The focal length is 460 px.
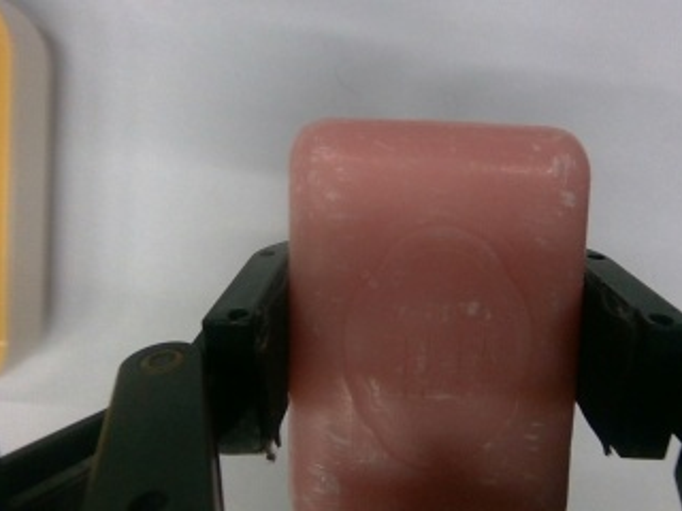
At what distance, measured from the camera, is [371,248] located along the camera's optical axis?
7.0 cm

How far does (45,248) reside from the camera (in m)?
0.181

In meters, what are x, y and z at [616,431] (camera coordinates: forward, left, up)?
(0.068, -0.043, -0.027)

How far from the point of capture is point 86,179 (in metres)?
0.181

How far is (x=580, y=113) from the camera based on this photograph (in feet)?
0.571

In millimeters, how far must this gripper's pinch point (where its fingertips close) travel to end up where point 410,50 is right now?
104

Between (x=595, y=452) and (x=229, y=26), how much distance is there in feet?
0.750

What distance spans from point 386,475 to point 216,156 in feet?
0.454

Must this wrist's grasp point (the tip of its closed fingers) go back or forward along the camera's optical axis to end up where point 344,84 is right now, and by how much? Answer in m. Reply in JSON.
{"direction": "forward", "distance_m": 0.063}

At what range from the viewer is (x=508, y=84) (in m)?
0.173

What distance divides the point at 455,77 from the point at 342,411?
14.2 centimetres

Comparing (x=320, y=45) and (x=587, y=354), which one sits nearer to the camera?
(x=587, y=354)

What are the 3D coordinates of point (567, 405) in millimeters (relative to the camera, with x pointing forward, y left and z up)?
(74, -38, -25)

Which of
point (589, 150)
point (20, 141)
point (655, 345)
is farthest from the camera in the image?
point (589, 150)

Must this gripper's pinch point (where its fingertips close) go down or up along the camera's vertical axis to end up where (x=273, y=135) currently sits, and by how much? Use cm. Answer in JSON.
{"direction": "up", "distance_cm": 5.2}

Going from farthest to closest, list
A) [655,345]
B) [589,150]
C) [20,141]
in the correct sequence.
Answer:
[589,150], [20,141], [655,345]

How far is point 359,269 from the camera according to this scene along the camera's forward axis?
7.1 cm

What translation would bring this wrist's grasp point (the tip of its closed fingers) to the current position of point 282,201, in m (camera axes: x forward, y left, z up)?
(0.069, 0.040, 0.027)

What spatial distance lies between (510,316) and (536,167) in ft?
0.076

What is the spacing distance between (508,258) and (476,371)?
18mm

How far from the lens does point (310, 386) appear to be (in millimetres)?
77

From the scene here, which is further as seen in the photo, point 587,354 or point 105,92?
point 105,92

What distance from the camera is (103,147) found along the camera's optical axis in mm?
179

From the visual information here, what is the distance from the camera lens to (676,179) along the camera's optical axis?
17.7 centimetres

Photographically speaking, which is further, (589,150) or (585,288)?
(589,150)

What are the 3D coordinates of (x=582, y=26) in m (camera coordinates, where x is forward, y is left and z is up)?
(0.170, -0.093, 0.088)

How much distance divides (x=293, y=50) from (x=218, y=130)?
4.1cm
